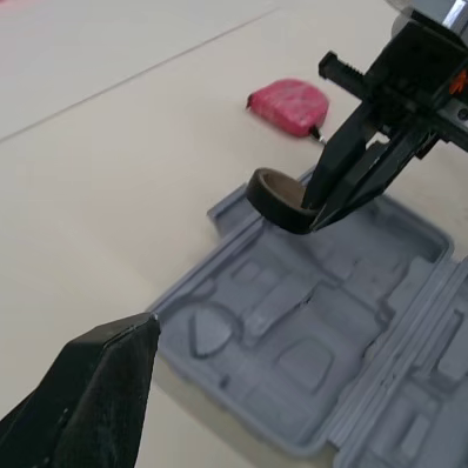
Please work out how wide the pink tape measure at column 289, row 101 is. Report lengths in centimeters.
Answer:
7
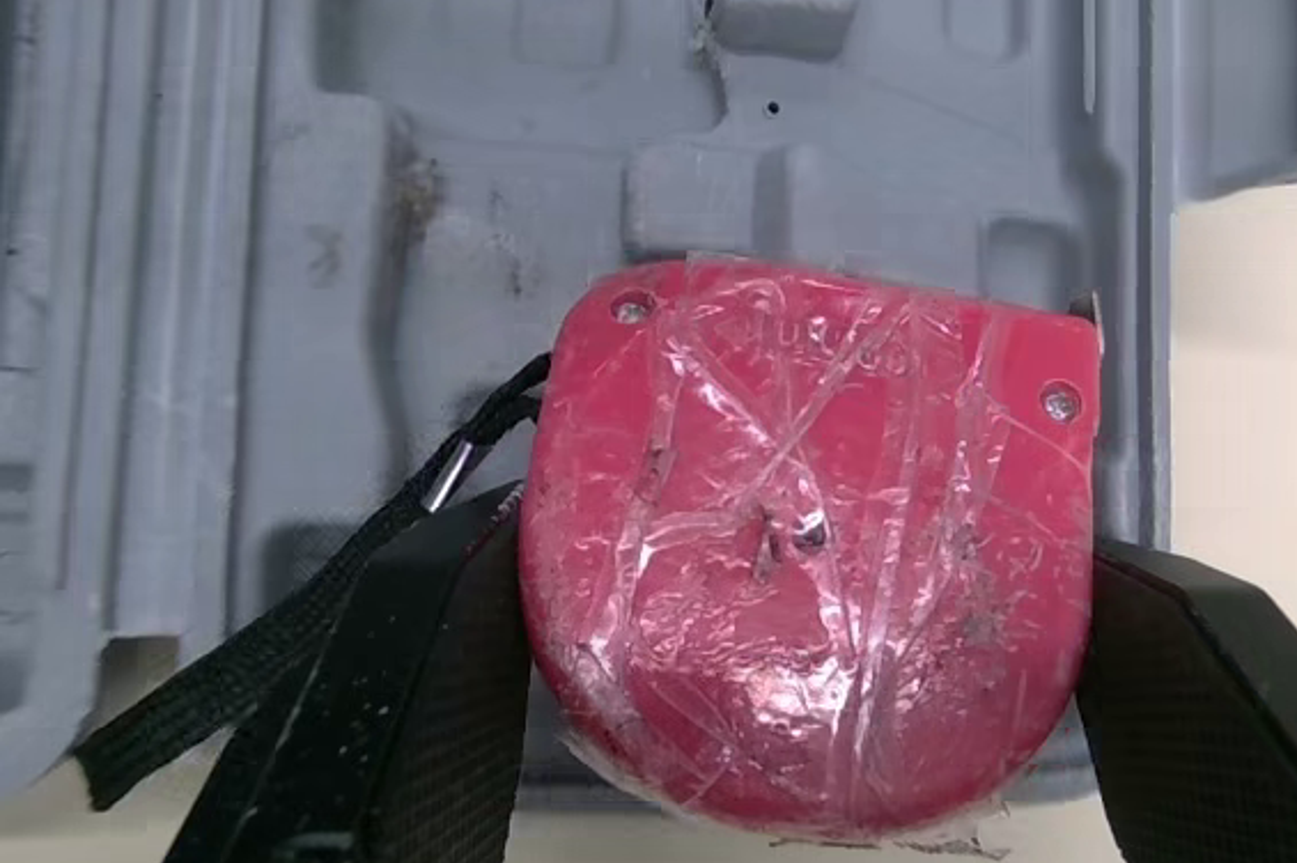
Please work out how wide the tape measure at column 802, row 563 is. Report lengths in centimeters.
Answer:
6
